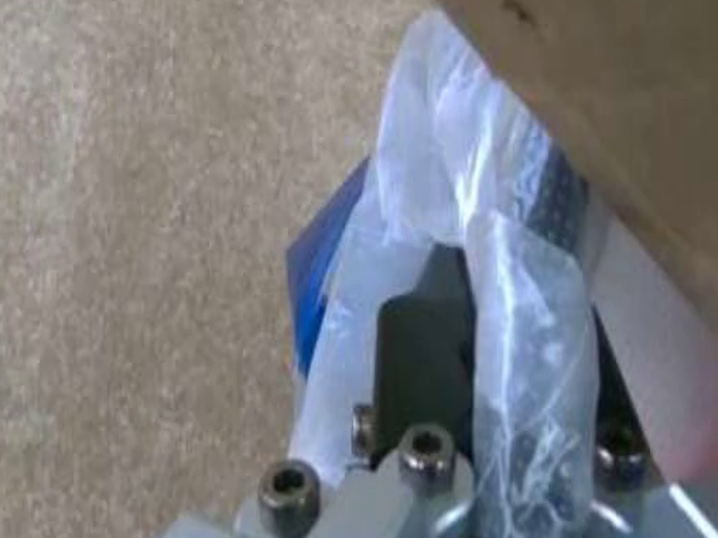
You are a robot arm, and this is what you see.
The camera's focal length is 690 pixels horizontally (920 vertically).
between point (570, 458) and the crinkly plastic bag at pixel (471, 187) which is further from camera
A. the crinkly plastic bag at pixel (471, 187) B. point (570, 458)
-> A.
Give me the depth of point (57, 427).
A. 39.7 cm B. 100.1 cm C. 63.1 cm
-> A.
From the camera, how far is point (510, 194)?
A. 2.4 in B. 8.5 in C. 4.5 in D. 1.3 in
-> C.
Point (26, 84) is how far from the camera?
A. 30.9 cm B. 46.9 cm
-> B.
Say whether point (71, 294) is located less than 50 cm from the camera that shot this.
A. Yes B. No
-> A.
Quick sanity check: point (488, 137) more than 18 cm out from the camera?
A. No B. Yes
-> A.
